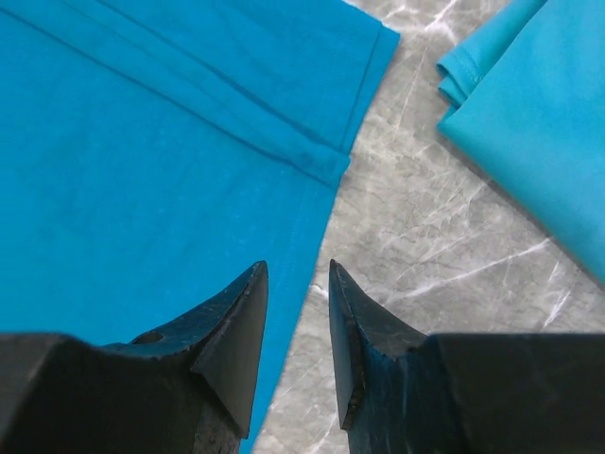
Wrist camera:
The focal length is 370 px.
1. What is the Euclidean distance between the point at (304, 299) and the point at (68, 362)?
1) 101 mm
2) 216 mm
2
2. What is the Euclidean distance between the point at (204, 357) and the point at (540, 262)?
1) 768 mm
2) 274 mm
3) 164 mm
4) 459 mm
2
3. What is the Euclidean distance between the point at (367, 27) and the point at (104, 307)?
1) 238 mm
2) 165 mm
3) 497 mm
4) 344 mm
1
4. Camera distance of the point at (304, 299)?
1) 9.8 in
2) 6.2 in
1
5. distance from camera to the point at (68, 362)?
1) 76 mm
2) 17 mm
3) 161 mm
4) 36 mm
4
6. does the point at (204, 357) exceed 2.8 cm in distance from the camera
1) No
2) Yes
2
